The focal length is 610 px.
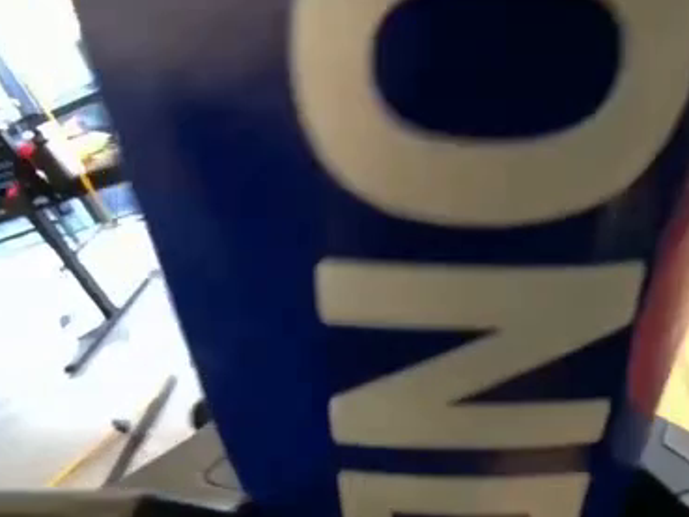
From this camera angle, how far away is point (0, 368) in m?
3.09

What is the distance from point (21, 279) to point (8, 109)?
2.09m

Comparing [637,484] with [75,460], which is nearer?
[637,484]

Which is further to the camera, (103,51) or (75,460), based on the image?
(75,460)

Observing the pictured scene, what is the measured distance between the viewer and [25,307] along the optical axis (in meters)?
3.71

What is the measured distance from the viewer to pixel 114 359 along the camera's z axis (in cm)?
269.1

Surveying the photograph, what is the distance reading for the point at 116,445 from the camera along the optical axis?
2150 millimetres

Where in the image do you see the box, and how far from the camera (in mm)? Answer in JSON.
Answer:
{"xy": [508, 293], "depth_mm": 46}

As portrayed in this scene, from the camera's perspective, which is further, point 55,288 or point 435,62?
point 55,288

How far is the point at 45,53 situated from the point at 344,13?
3.88 metres

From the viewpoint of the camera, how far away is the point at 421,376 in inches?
1.99

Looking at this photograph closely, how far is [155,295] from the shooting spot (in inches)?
122.29

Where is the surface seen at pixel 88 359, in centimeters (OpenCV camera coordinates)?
(-116.8, 46.1, 279.2)

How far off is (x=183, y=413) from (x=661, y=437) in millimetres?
2220

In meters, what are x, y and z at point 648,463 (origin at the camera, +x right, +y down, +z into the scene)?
(0.032, 0.022, 0.063)

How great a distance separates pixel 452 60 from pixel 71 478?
238.1 centimetres

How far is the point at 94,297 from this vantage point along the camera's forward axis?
118.47 inches

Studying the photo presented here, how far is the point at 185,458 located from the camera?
6.6 cm
